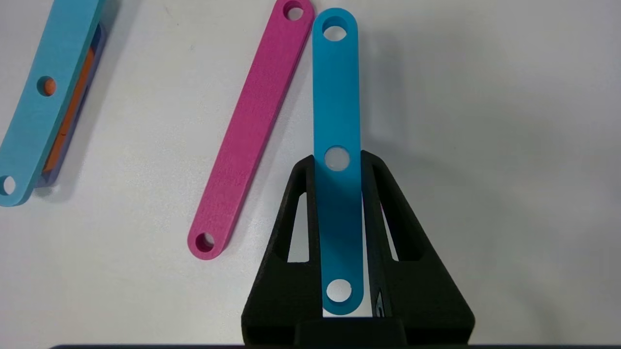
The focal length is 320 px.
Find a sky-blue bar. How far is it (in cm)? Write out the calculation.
Pixel: (336, 87)
Endpoints: (315, 162), (360, 161)
Span in the image = sqrt((360 - 315)**2 + (162 - 161)**2) = 45 px
True span ~ 1.8 cm
Depth = focal length * true span / span in the image = 320 * 1.8 / 45 = 12.8 cm
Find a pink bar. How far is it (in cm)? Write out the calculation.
Pixel: (253, 131)
Endpoints: (230, 120), (269, 135)
Span in the image = sqrt((269 - 230)**2 + (135 - 120)**2) = 42 px
True span ~ 1.9 cm
Depth = focal length * true span / span in the image = 320 * 1.9 / 42 = 14.5 cm
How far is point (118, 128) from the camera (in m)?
0.154
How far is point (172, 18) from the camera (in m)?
0.149
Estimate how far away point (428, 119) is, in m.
0.143
